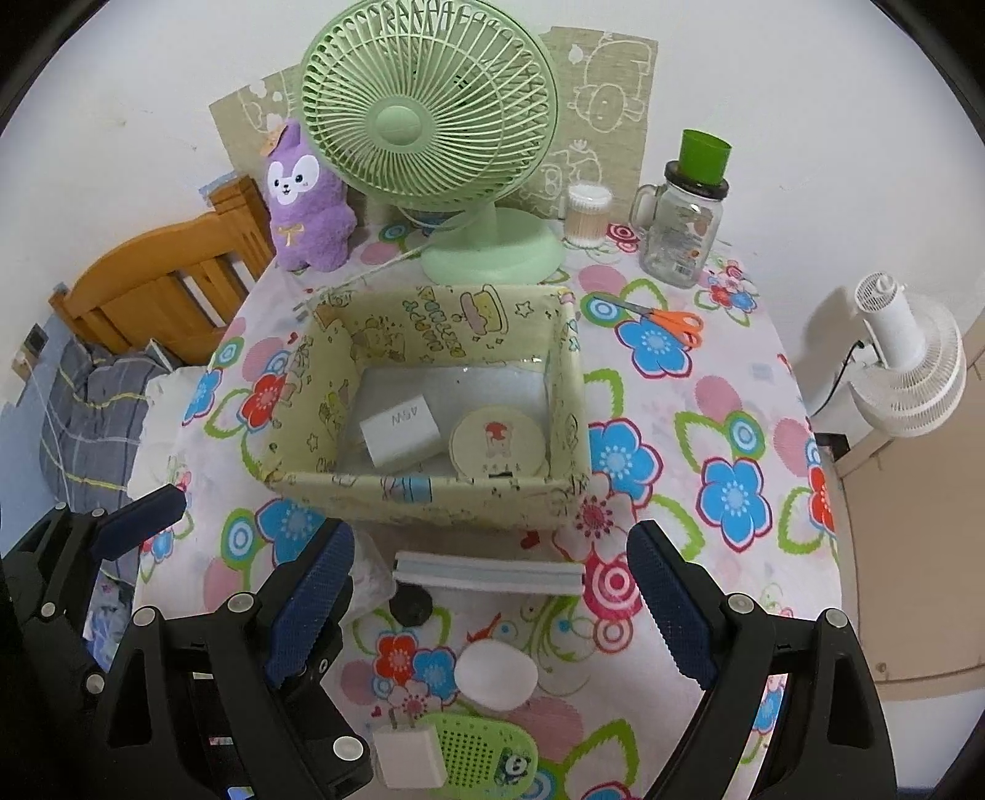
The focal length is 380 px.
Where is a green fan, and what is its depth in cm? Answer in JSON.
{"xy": [429, 104], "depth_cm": 18.7}
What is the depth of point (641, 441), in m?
0.301
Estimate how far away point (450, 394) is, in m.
0.327
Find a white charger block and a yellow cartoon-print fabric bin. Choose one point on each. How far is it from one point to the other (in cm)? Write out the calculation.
White charger block: at (401, 434), depth ~ 28.1 cm
Yellow cartoon-print fabric bin: at (429, 326), depth ~ 29.2 cm
Difference across the image ~ 8.7 cm
Depth difference = 29.2 - 28.1 = 1.1 cm
Total distance = sqrt(difference across the image**2 + depth difference**2) = sqrt(8.7**2 + 1.1**2) = 8.8 cm
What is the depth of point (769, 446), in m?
0.288
